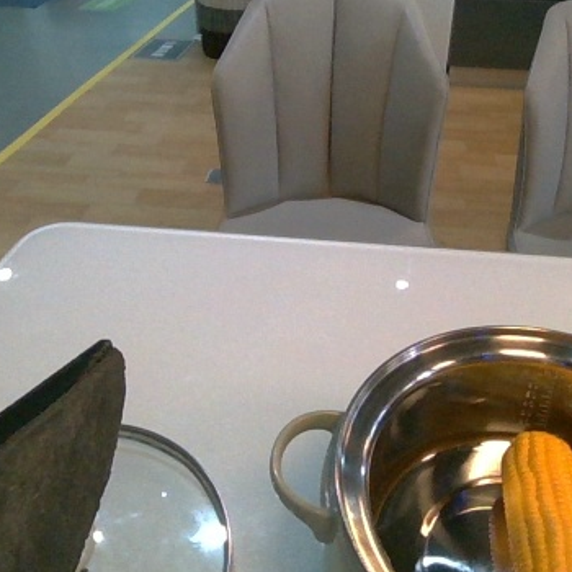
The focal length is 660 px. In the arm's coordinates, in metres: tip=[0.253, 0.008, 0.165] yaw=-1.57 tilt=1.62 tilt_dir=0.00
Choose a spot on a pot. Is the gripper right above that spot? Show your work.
Pot: pixel (358, 427)
Going straight down, the gripper lands: below the picture
Error right in the picture: about 0.015 m
Error up in the picture: about 0.202 m
Picture right, in the arm's axes = (cos(yaw), sin(yaw)) = (cos(-1.57), sin(-1.57)) = (0.001, -1.000)
Picture up, in the arm's axes = (-sin(yaw), cos(yaw)) = (1.000, 0.001)
Move = error right * picture right + error up * picture up = 0.015 * (0.001, -1.000) + 0.202 * (1.000, 0.001) = (0.202, -0.015) m
Goal = tip + move = (0.253, 0.008) + (0.202, -0.015) = (0.455, -0.007) m
Distance to move = sqrt(0.202^2 + (-0.015)^2) = 0.203 m
Lined up (within 0.02 m)? 0.203 >= 0.02, so no
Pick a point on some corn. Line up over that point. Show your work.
Corn: pixel (554, 518)
Going straight down, the gripper lands: below the picture
Error right in the picture: about 0.113 m
Error up in the picture: about 0.145 m
Picture right, in the arm's axes = (cos(yaw), sin(yaw)) = (cos(-1.57), sin(-1.57)) = (0.001, -1.000)
Picture up, in the arm's axes = (-sin(yaw), cos(yaw)) = (1.000, 0.001)
Move = error right * picture right + error up * picture up = 0.113 * (0.001, -1.000) + 0.145 * (1.000, 0.001) = (0.145, -0.113) m
Goal = tip + move = (0.253, 0.008) + (0.145, -0.113) = (0.398, -0.105) m
Distance to move = sqrt(0.145^2 + (-0.113)^2) = 0.184 m
Lined up before the move (within 0.02 m)? 0.184 >= 0.02, so no
